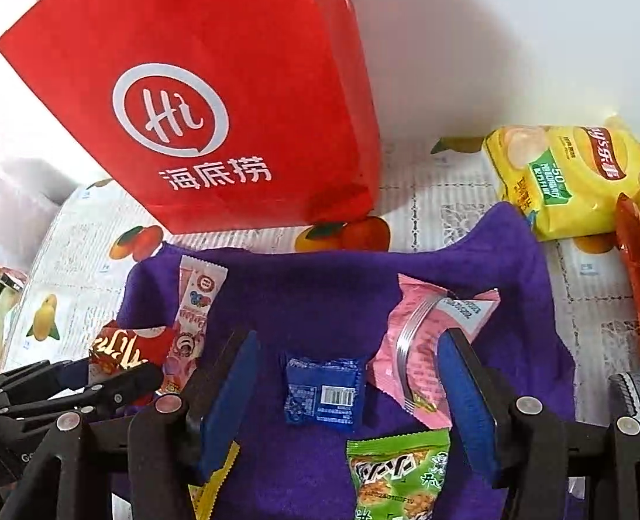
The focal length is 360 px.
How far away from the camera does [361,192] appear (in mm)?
270

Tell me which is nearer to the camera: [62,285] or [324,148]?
[324,148]

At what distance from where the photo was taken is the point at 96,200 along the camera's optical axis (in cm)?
44.3

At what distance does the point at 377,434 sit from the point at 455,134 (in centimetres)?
28.8

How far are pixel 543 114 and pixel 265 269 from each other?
1.001ft

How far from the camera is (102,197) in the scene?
443 millimetres

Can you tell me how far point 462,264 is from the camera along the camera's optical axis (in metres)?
0.231

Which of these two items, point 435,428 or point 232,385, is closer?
point 232,385

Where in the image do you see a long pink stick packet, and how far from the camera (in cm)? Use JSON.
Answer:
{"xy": [193, 317], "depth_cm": 26.3}

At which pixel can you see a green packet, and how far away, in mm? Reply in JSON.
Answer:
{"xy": [392, 493], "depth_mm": 157}

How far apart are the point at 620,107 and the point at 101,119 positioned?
474 millimetres

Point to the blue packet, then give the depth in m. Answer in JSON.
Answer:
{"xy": [323, 396], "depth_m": 0.222}

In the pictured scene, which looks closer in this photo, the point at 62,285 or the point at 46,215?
the point at 62,285

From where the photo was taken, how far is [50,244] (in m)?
0.431

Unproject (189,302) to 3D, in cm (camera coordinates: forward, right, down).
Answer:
(26.4, -10.0, 3.3)

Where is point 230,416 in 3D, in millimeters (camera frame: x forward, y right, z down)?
(84, -23, 40)

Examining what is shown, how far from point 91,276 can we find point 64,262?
0.269ft

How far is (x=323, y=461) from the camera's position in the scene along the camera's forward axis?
214 millimetres

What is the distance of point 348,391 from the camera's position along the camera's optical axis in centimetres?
22.1

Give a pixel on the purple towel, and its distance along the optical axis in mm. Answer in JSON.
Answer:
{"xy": [313, 288], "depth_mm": 271}

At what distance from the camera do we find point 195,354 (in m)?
0.260
